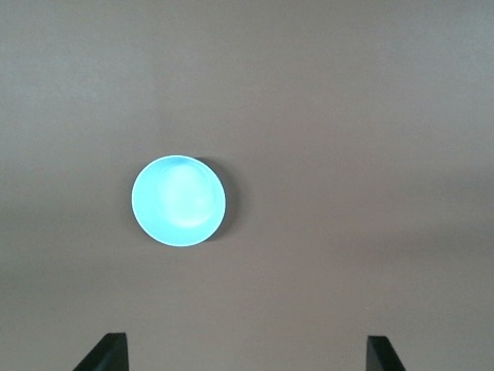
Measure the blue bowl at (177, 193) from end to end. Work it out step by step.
Actual span ≈ 12.1 cm
Edge pixels: (132, 200), (225, 200)
Span in pixels = 225 − 132 = 93 px
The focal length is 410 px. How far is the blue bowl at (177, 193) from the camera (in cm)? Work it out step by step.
Distance from the camera = focal length × actual span ÷ span in pixels = 410 × 12.1 ÷ 93 = 53.3 cm
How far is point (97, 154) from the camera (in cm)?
55.2
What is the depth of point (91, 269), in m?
0.582
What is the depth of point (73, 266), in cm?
58.2
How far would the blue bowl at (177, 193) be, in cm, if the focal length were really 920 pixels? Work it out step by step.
Distance from the camera = focal length × actual span ÷ span in pixels = 920 × 12.1 ÷ 93 = 119.7 cm
